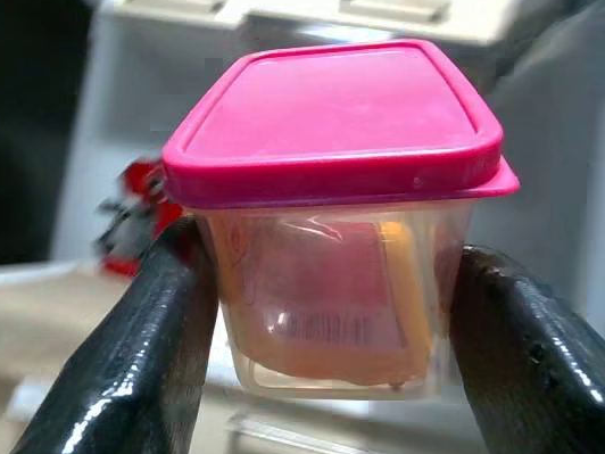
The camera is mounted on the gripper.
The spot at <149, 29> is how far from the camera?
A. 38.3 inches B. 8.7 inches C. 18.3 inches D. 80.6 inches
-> A. 38.3 inches
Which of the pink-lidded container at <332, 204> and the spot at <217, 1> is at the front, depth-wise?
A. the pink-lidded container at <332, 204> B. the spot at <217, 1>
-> A. the pink-lidded container at <332, 204>
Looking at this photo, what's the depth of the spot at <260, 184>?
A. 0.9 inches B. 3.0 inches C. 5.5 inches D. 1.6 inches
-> B. 3.0 inches
